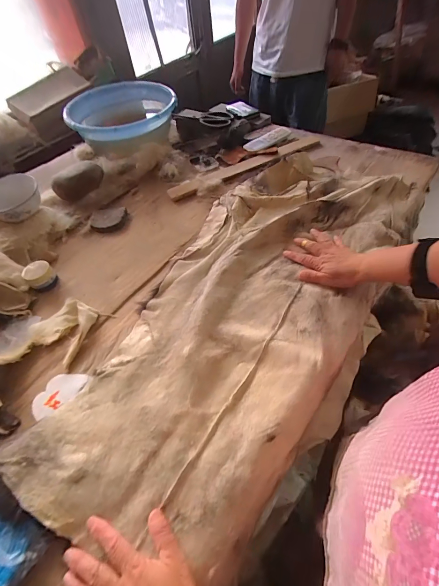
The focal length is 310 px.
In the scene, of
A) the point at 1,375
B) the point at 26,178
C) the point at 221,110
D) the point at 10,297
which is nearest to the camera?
the point at 1,375

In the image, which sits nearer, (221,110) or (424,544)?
(424,544)

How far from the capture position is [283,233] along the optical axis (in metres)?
0.653

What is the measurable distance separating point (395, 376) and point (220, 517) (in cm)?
118.9

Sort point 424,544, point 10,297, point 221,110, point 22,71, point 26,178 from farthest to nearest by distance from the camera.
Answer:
point 22,71
point 221,110
point 26,178
point 10,297
point 424,544

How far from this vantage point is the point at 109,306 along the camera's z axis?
60.5 cm

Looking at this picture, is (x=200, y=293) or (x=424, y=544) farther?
(x=200, y=293)

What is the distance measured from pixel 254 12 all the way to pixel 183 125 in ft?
3.364

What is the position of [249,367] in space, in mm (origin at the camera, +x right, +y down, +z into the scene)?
(45, 113, 475)

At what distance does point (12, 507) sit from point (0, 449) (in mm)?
74

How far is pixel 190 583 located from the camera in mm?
312

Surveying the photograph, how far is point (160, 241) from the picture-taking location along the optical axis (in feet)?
2.347

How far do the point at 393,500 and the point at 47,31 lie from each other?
5.619ft

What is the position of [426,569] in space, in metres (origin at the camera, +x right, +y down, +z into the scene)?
(0.114, 0.153, 0.174)

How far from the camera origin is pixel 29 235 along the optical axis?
0.718 m

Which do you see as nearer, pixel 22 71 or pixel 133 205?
pixel 133 205

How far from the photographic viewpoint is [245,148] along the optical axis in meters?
0.943

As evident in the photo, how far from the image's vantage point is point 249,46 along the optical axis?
4.765 feet

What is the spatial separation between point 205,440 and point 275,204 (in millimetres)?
525

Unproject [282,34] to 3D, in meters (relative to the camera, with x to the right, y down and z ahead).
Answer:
(0.268, -1.091, 1.264)

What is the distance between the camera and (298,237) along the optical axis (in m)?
0.639

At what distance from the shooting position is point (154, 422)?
1.395ft

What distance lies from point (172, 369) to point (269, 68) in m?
1.581
